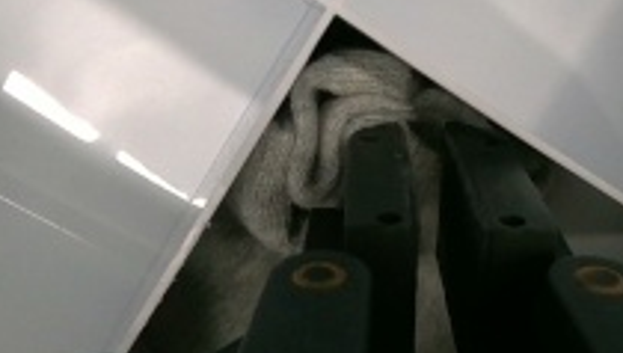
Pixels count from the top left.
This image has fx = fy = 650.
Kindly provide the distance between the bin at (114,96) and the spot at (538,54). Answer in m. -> 0.091 meters.
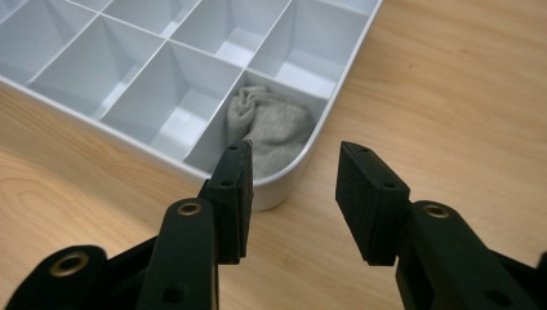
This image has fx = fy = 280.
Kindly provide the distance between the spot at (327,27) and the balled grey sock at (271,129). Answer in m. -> 0.107 meters.
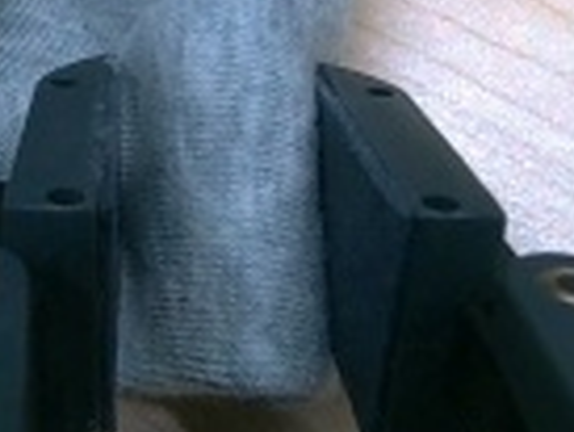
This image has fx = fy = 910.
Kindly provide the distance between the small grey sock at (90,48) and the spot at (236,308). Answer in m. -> 0.034 meters.
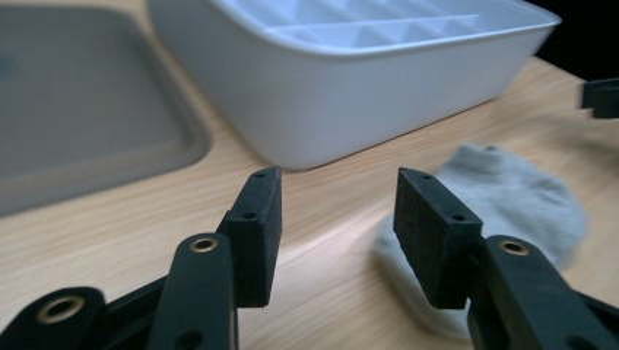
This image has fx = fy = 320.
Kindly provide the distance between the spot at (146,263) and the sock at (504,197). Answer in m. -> 0.184 meters.
